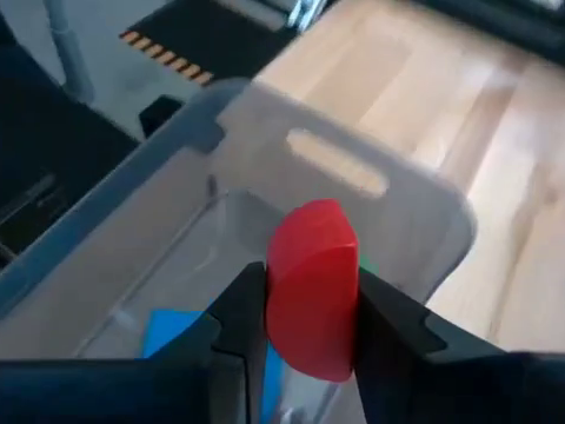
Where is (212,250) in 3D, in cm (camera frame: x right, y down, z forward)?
(-4.2, 2.3, 22.4)

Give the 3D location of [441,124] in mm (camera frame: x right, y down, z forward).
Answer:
(126, -69, 306)

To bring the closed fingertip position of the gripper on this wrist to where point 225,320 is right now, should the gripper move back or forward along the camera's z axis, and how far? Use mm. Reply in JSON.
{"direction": "back", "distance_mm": 39}

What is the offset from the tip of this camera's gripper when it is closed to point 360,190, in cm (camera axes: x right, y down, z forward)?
(4.7, -3.4, 15.3)

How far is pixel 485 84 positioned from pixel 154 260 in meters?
0.31

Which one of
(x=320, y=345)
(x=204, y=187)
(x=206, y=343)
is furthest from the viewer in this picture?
(x=204, y=187)

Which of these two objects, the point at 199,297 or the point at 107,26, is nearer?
the point at 199,297

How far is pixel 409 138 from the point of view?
0.962ft

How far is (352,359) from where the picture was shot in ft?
0.30

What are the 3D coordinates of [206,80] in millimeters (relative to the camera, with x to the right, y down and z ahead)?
(-276, -475, 1370)

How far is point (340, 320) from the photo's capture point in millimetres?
88

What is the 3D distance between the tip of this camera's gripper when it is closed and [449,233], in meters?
0.09

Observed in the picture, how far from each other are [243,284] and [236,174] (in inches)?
6.70

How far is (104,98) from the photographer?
4.152ft

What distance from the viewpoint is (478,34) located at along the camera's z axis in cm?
37.6

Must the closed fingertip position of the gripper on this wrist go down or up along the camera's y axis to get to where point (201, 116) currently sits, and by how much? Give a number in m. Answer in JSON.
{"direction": "up", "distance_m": 0.065}

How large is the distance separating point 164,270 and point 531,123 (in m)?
0.31

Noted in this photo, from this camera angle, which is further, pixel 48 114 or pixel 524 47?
pixel 48 114

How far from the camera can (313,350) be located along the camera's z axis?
0.297ft

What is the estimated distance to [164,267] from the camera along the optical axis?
21.5cm

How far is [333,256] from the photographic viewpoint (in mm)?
83

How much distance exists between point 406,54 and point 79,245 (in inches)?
12.11

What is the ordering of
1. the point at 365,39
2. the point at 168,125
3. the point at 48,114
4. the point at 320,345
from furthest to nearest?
1. the point at 48,114
2. the point at 365,39
3. the point at 168,125
4. the point at 320,345

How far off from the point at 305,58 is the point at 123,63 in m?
1.27

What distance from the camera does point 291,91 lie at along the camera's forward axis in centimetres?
30.3

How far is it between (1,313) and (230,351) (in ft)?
0.62
